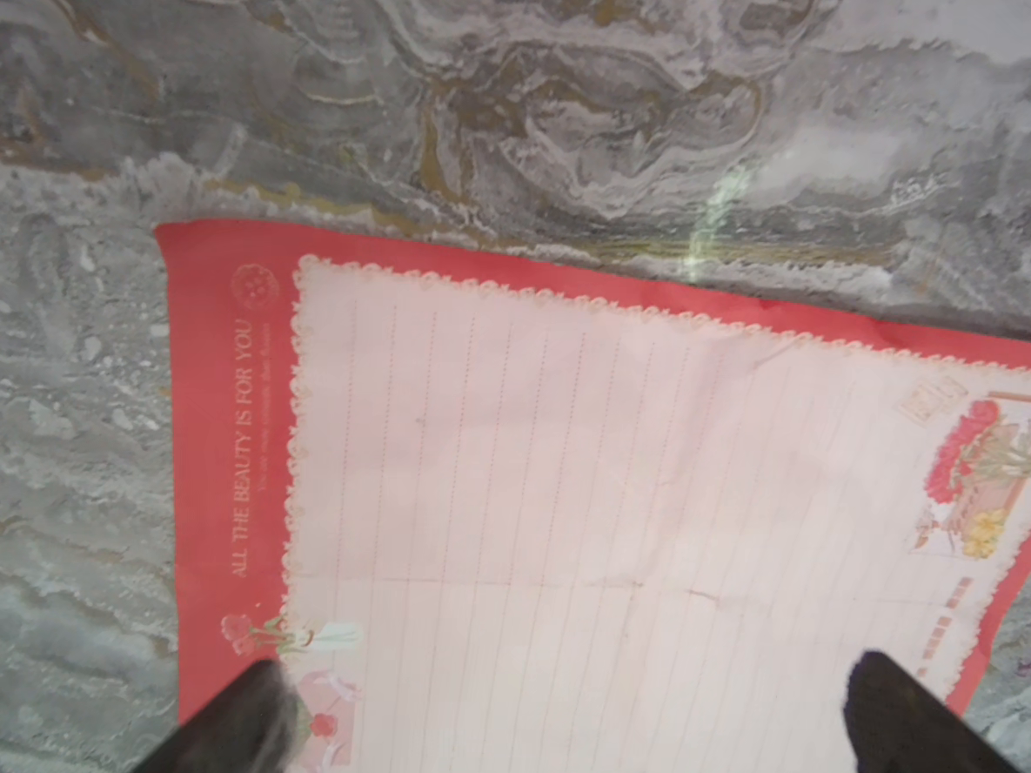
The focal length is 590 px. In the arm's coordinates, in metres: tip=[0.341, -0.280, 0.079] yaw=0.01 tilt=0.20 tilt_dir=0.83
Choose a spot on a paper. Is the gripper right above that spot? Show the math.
Paper: at (569, 510)
Going straight down, the gripper lands at: (538, 470)
Offset right in the picture ≈ 0.009 m
Offset up in the picture ≈ -0.012 m
Picture right, in the arm's axes = (cos(yaw), sin(yaw)) = (cos(0.01), sin(0.01)) = (1.000, 0.010)
Picture up, in the arm's axes = (-sin(yaw), cos(yaw)) = (-0.010, 1.000)
Move = offset right · picture right + offset up · picture up = 0.009 · (1.000, 0.010) + (-0.012) · (-0.010, 1.000) = (0.009, -0.012) m
New position = tip + move = (0.341, -0.280) + (0.009, -0.012) = (0.350, -0.292) m
Length of the move = √(0.009² + (-0.012)²) = 0.015 m
Lined up (within 0.02 m)? 0.015 < 0.02, so yes
